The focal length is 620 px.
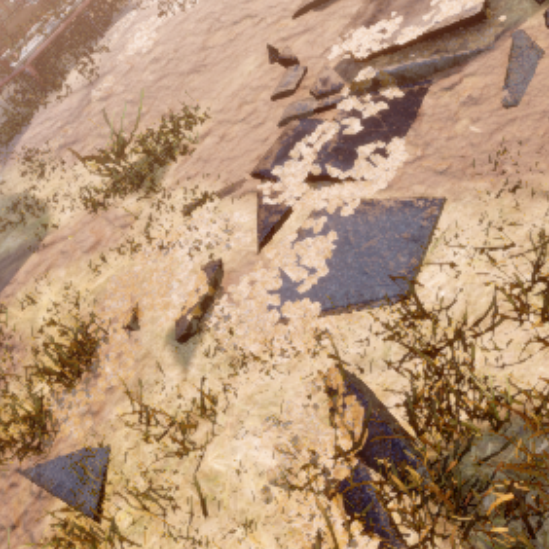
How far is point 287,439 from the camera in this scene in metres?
5.79

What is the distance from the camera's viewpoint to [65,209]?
10702 millimetres

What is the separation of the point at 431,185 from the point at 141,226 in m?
4.37

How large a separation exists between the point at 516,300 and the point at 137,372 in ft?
13.2

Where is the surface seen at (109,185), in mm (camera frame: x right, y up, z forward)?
(-2930, 1571, 10600)

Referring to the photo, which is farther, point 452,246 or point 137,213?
point 137,213

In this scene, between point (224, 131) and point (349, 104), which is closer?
point (349, 104)

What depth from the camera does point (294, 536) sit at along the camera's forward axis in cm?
519

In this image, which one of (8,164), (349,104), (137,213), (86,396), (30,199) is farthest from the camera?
(8,164)

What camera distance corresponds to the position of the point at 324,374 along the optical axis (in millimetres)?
5855

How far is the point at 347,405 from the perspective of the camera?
5.84 m

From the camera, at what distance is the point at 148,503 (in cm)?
603

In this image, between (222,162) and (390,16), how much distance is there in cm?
324

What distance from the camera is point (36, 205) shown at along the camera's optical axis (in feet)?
36.9

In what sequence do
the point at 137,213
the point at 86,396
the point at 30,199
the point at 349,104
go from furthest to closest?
1. the point at 30,199
2. the point at 137,213
3. the point at 349,104
4. the point at 86,396

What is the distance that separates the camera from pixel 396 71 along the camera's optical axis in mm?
8357

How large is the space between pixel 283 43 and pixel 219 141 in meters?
2.29

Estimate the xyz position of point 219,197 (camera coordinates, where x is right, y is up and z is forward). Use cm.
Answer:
(-80, 107, 850)

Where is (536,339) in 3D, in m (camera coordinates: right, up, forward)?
(2.13, -0.53, 5.63)

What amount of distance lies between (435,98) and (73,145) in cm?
727

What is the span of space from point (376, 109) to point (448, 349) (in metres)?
3.63

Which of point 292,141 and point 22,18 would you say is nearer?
point 292,141

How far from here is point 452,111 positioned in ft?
25.4
